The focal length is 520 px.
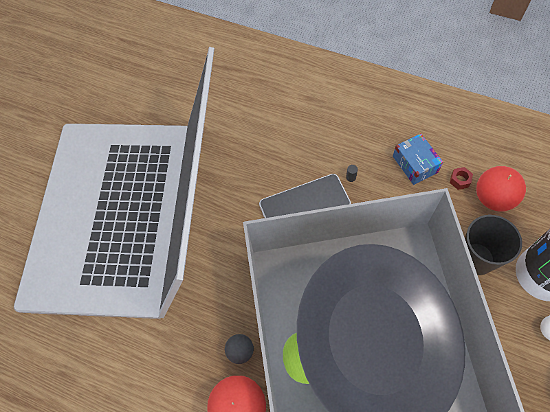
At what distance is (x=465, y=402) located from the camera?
2.404 ft

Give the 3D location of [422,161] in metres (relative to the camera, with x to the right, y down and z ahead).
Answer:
(0.247, -0.074, 0.864)

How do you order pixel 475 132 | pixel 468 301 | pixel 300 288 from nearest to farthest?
pixel 468 301
pixel 300 288
pixel 475 132

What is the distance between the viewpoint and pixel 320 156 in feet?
3.024

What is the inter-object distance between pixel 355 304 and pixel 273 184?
30.2 cm

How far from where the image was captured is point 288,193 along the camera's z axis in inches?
34.77

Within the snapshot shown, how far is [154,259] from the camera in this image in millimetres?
839

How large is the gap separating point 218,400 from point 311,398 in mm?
141

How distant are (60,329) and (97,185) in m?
0.249

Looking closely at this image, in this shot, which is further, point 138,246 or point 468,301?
point 138,246

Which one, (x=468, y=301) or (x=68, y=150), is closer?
(x=468, y=301)

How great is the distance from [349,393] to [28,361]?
1.626 ft

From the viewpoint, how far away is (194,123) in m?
0.759

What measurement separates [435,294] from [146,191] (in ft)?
1.644

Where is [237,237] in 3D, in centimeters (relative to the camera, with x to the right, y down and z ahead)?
(-6.2, 5.3, 86.2)

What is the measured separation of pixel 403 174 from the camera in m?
0.898

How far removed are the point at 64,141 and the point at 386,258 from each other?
0.623 meters

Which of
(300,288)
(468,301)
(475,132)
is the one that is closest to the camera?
(468,301)

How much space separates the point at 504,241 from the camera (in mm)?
783

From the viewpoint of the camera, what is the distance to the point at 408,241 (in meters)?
0.841

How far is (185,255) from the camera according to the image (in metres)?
0.623

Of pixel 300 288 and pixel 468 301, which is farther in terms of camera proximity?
pixel 300 288

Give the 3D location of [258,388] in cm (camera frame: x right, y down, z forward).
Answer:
(-2.2, 25.1, 70.7)
